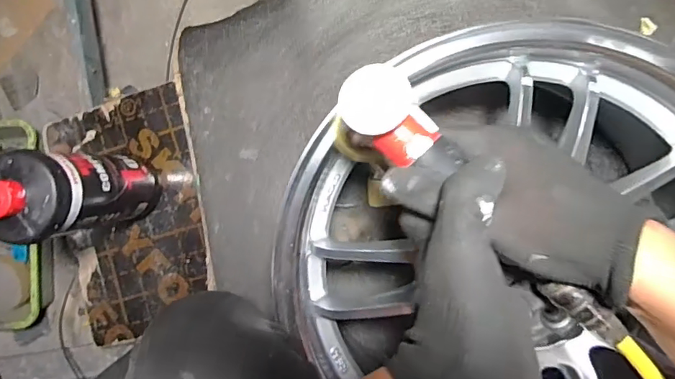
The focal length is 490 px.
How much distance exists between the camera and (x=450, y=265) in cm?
24.3

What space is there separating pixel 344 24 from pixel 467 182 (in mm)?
389

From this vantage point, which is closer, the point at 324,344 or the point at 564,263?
the point at 564,263

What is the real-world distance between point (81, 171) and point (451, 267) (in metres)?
0.354

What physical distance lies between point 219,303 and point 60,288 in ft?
2.032

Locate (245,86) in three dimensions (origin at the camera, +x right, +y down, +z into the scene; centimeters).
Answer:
(-11.7, -12.9, 59.4)

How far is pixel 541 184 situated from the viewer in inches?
10.86

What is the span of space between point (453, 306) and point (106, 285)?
1.766 ft

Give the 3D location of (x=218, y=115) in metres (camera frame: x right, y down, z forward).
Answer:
(-0.152, -0.094, 0.600)

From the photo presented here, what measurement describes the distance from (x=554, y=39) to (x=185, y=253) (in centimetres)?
47.6

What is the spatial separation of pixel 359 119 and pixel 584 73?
9.29 inches

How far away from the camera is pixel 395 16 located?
594mm

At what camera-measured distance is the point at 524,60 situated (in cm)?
42.7

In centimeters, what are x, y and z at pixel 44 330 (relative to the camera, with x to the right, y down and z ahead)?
(-49.8, 23.7, 81.1)

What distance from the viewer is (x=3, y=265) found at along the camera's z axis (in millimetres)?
764

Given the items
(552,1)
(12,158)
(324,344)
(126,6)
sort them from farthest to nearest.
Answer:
(126,6), (552,1), (324,344), (12,158)

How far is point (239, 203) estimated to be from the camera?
60.6 centimetres

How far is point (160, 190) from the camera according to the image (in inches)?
24.56

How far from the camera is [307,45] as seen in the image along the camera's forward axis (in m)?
0.588

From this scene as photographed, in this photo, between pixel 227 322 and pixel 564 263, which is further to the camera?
pixel 227 322

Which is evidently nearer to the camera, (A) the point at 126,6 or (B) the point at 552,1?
(B) the point at 552,1

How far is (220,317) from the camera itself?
331 millimetres

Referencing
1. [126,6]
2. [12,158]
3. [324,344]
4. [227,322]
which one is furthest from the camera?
[126,6]
